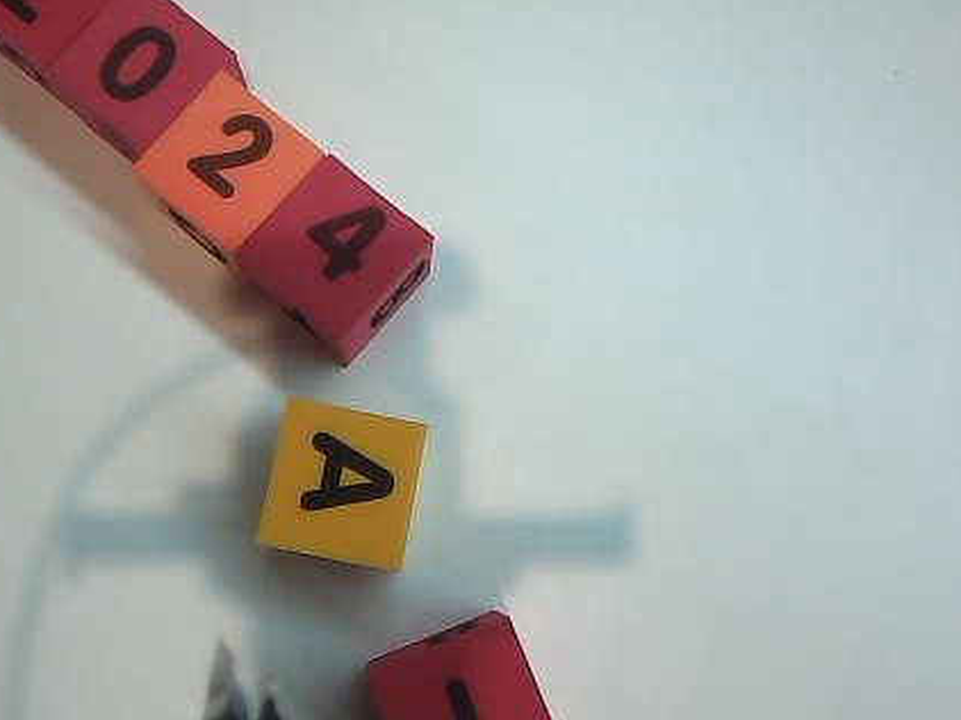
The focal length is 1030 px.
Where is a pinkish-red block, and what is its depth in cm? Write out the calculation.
Location: (340, 258)
Edges: (290, 312), (387, 200)
Apparent span = √((387 − 290)² + (312 − 200)²) = 148 px
Actual span ≈ 5.3 cm
Depth = focal length × actual span / apparent span = 1030 × 5.3 / 148 = 36.9 cm
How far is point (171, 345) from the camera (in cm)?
41.1
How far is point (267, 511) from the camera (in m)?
0.35
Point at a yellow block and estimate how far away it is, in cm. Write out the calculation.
Location: (345, 468)
Edges: (328, 556), (359, 411)
Apparent span = √((359 − 328)² + (556 − 411)²) = 148 px
Actual span ≈ 4.9 cm
Depth = focal length × actual span / apparent span = 1030 × 4.9 / 148 = 34.1 cm
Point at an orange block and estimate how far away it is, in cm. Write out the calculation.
Location: (228, 160)
Edges: (178, 216), (273, 112)
Apparent span = √((273 − 178)² + (216 − 112)²) = 141 px
Actual span ≈ 5.1 cm
Depth = focal length × actual span / apparent span = 1030 × 5.1 / 141 = 37.3 cm
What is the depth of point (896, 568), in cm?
38.2
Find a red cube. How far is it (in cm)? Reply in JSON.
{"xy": [456, 696], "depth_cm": 33.1}
